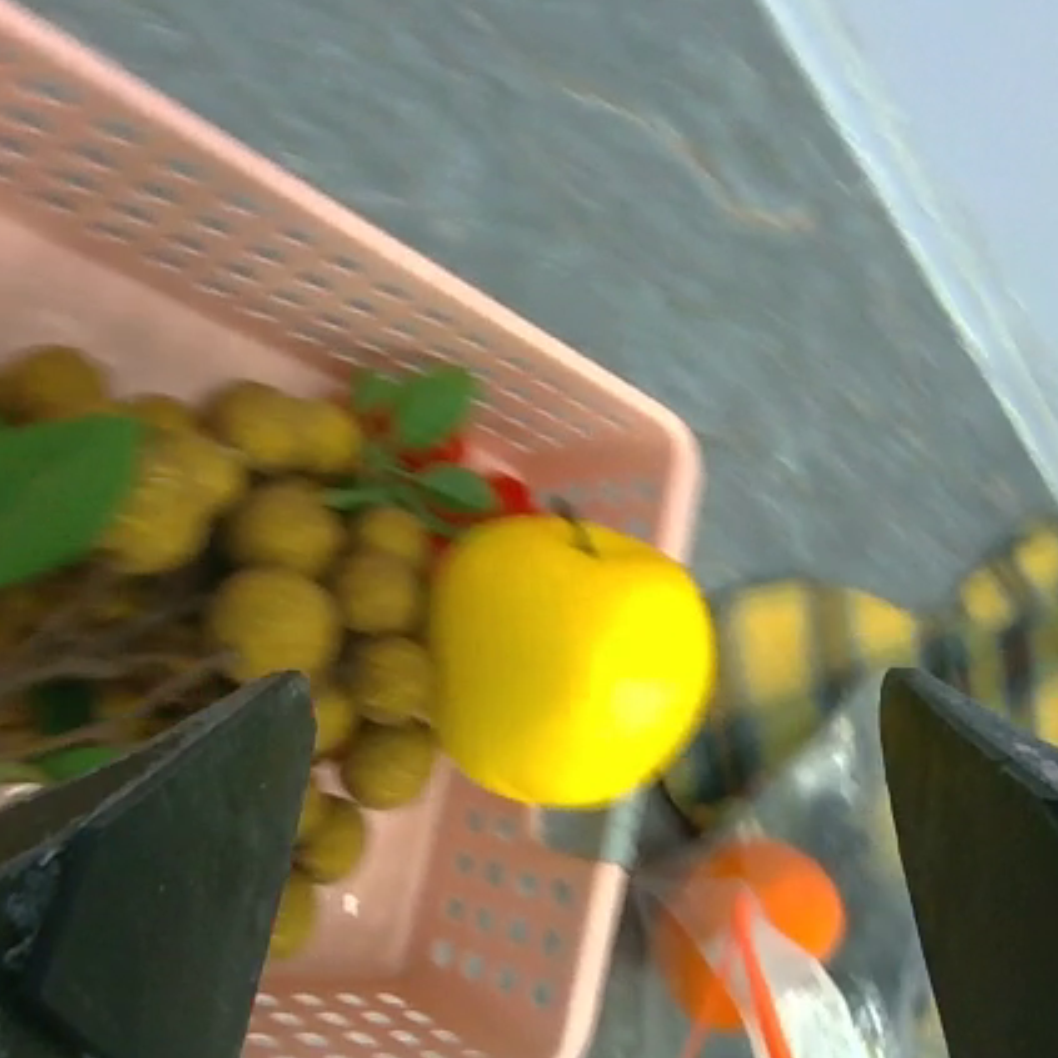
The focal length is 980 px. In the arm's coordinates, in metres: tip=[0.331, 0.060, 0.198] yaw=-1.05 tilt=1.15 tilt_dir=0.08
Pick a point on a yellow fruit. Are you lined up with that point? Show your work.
Yellow fruit: pixel (571, 634)
Going straight down, the gripper lands at: (156, 666)
Error right in the image ≈ 0.058 m
Error up in the image ≈ 0.008 m
Image right, in the arm's axes = (cos(yaw), sin(yaw)) = (cos(-1.05), sin(-1.05)) = (0.498, -0.867)
Image up, in the arm's axes = (-sin(yaw), cos(yaw)) = (0.867, 0.498)
Move = error right · image right + error up · image up = 0.058 · (0.498, -0.867) + 0.008 · (0.867, 0.498) = (0.036, -0.046) m
Goal = tip + move = (0.331, 0.060) + (0.036, -0.046) = (0.367, 0.014) m
Length of the move = √(0.036² + (-0.046)²) = 0.058 m
Lined up (within 0.02 m)? 0.058 ≥ 0.02, so no
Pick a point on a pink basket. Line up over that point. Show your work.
Pink basket: pixel (98, 221)
Going straight down, the gripper lands at: (156, 666)
Error right in the image ≈ -0.029 m
Error up in the image ≈ 0.116 m
Image right, in the arm's axes = (cos(yaw), sin(yaw)) = (cos(-1.05), sin(-1.05)) = (0.498, -0.867)
Image up, in the arm's axes = (-sin(yaw), cos(yaw)) = (0.867, 0.498)
Move = error right · image right + error up · image up = -0.029 · (0.498, -0.867) + 0.116 · (0.867, 0.498) = (0.086, 0.083) m
Goal = tip + move = (0.331, 0.060) + (0.086, 0.083) = (0.417, 0.143) m
Length of the move = √(0.086² + 0.083²) = 0.120 m
Lined up to begin with (within 0.02 m)? 0.120 ≥ 0.02, so no
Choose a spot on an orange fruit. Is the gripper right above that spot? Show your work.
Orange fruit: pixel (799, 896)
Going straight down, the gripper lands at: (156, 666)
Error right in the image ≈ 0.221 m
Error up in the image ≈ -0.092 m
Image right, in the arm's axes = (cos(yaw), sin(yaw)) = (cos(-1.05), sin(-1.05)) = (0.498, -0.867)
Image up, in the arm's axes = (-sin(yaw), cos(yaw)) = (0.867, 0.498)
Move = error right · image right + error up · image up = 0.221 · (0.498, -0.867) + (-0.092) · (0.867, 0.498) = (0.030, -0.237) m
Goal = tip + move = (0.331, 0.060) + (0.030, -0.237) = (0.361, -0.177) m
Length of the move = √(0.030² + (-0.237)²) = 0.239 m
Lined up (within 0.02 m)? 0.239 ≥ 0.02, so no
